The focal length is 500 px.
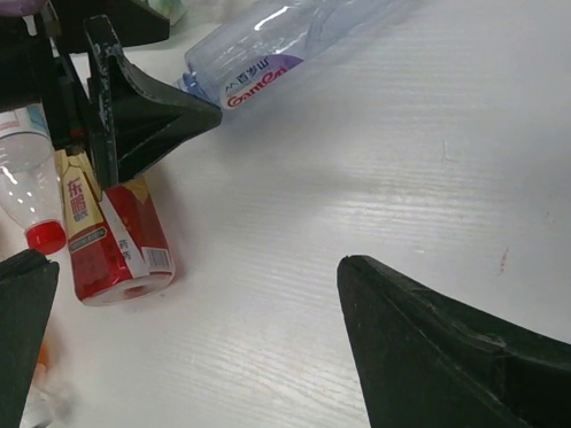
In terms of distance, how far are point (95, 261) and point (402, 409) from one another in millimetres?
275

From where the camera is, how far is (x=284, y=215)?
0.36 m

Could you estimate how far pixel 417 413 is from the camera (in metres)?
0.10

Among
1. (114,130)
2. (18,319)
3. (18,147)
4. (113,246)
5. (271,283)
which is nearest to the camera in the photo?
(18,319)

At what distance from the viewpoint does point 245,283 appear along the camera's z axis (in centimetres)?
36.9

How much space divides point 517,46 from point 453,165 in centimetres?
8.1

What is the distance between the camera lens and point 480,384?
8.0cm

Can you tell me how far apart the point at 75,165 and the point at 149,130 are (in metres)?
0.12

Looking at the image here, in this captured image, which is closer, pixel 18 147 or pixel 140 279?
pixel 140 279

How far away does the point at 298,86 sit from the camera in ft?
1.21

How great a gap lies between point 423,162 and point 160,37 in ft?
0.64

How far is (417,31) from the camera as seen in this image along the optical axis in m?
0.34

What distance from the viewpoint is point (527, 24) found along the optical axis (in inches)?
12.71

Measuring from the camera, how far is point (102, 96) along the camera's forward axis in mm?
210

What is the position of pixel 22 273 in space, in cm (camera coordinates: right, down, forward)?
(-6.6, 1.5, 11.6)

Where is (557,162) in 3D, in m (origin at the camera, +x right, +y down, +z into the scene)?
(0.153, -0.030, 0.310)

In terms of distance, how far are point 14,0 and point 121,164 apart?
99 mm

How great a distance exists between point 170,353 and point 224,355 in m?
0.05

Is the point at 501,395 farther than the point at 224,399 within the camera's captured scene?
No

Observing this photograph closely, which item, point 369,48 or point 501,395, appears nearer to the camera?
point 501,395

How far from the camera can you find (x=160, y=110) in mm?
257

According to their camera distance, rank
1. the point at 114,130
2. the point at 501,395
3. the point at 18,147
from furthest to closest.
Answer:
the point at 18,147 → the point at 114,130 → the point at 501,395

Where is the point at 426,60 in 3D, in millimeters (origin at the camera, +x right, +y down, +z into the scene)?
(91, -101, 340)
